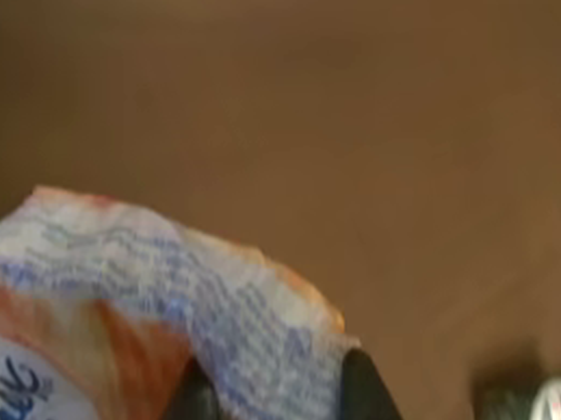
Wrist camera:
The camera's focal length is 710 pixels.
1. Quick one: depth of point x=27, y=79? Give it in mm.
roughly 275 millimetres
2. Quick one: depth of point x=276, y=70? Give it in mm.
roughly 356 millimetres
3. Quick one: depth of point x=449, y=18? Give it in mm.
roughly 454 millimetres
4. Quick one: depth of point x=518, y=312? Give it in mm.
roughly 424 millimetres
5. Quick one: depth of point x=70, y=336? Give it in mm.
roughly 91 millimetres
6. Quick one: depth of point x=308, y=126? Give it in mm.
roughly 360 millimetres
